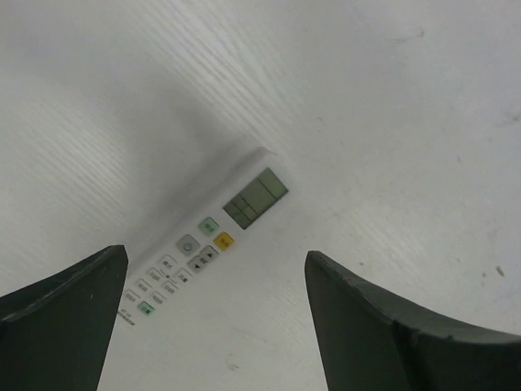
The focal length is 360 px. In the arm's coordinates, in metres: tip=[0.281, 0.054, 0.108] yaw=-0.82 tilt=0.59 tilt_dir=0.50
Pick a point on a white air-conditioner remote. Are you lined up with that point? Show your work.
White air-conditioner remote: at (174, 265)
Going straight down, the gripper lands at: (197, 198)
Error right in the picture: about -0.016 m
Error up in the picture: about -0.039 m
Picture right, in the arm's axes = (cos(yaw), sin(yaw)) = (cos(-0.82), sin(-0.82)) = (0.682, -0.731)
Picture up, in the arm's axes = (-sin(yaw), cos(yaw)) = (0.731, 0.682)
Move = error right * picture right + error up * picture up = -0.016 * (0.682, -0.731) + (-0.039) * (0.731, 0.682) = (-0.039, -0.015) m
New position = tip + move = (0.281, 0.054) + (-0.039, -0.015) = (0.242, 0.039) m
Distance to move = sqrt((-0.039)^2 + (-0.015)^2) = 0.042 m
Lined up (within 0.02 m)? 0.042 >= 0.02, so no
